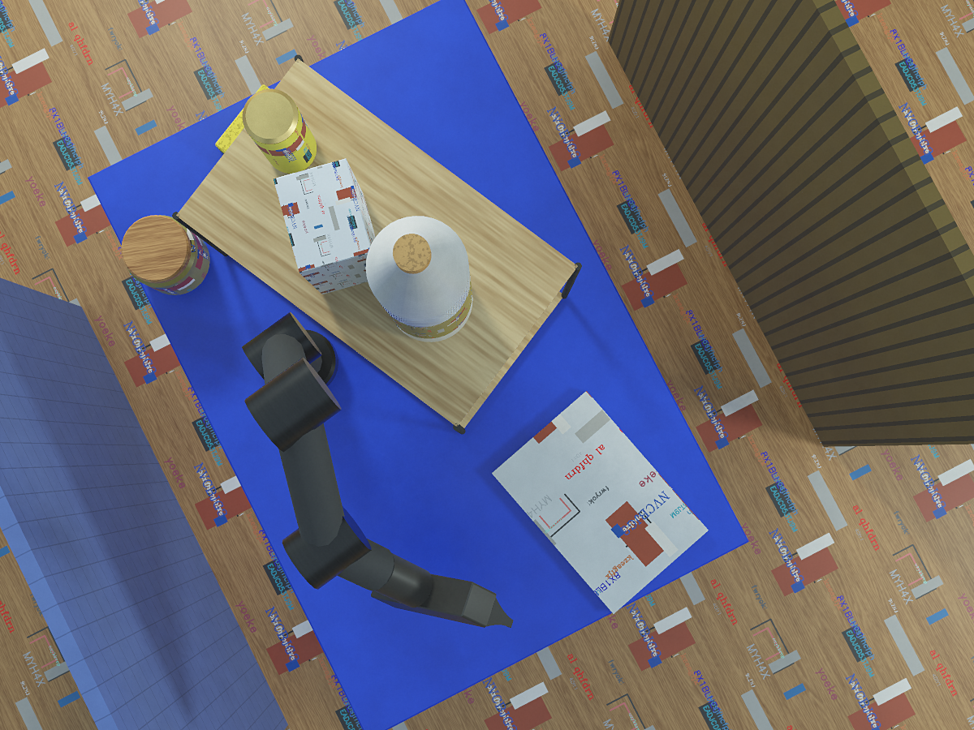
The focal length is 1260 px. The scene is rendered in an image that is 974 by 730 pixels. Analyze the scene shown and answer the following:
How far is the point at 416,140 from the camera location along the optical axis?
1570 millimetres

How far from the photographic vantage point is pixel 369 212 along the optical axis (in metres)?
1.313

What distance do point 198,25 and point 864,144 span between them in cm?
129.2

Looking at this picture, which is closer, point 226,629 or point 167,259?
point 167,259

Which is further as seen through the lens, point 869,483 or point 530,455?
point 869,483

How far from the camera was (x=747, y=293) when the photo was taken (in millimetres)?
2132

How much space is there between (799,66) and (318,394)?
0.698 meters

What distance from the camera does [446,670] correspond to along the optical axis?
1.525 meters

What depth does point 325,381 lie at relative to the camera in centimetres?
151.6

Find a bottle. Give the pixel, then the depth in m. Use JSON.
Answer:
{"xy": [421, 277], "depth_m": 1.023}

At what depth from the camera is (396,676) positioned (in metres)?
1.524

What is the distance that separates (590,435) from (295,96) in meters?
0.535

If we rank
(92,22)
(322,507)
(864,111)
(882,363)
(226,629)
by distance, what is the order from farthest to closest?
1. (92,22)
2. (226,629)
3. (882,363)
4. (864,111)
5. (322,507)

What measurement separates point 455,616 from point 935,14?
1513 millimetres

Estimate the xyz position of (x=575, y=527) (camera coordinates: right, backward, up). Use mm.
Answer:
(108, -1524, -197)

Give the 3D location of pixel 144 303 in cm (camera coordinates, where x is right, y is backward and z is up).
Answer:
(-58.8, -216.6, 10.5)

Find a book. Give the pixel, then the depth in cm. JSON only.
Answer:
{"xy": [600, 502], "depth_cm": 152.6}

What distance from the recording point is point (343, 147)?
4.322 feet

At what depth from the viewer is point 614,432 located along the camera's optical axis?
60.33 inches
